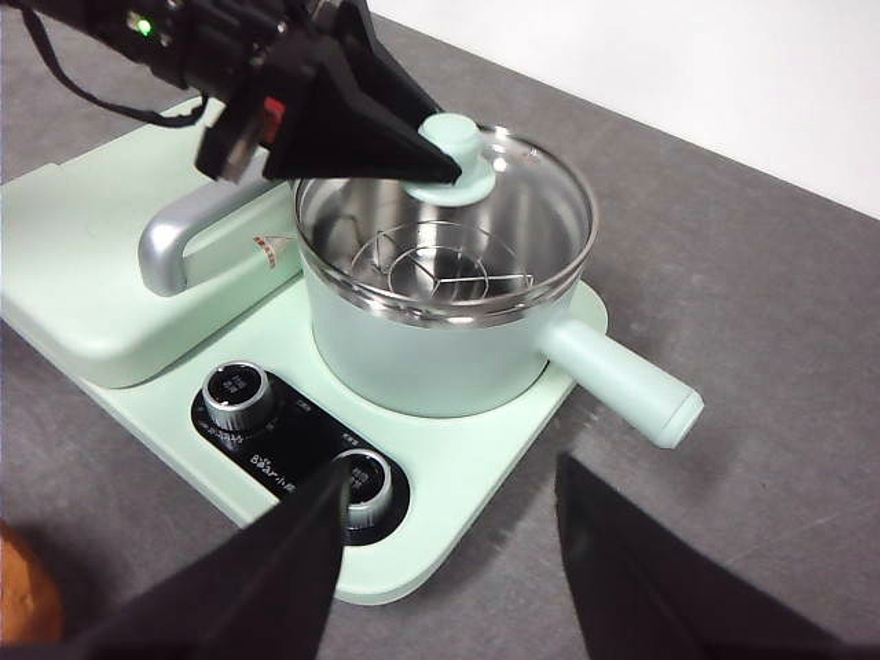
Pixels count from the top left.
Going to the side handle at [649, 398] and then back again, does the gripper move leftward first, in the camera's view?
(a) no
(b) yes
(a)
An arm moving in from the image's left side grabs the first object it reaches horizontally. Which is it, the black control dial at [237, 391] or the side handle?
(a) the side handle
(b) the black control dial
(b)
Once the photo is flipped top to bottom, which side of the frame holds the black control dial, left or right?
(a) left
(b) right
(a)
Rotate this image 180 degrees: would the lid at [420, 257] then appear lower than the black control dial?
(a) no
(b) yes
(b)
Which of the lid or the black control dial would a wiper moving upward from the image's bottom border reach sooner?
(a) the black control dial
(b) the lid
(a)
